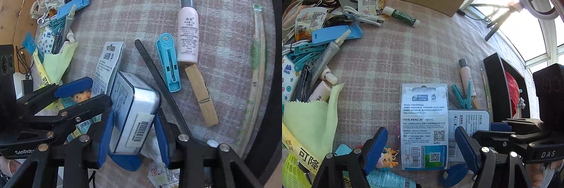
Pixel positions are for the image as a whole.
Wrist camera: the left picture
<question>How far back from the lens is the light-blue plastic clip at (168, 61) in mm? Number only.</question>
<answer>124</answer>
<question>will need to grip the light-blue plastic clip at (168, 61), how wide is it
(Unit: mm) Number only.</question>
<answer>14</answer>
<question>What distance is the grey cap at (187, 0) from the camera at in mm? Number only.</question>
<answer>117</answer>
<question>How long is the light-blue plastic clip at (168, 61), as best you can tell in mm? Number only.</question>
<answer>55</answer>
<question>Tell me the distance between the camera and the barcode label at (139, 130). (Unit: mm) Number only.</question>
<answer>111</answer>
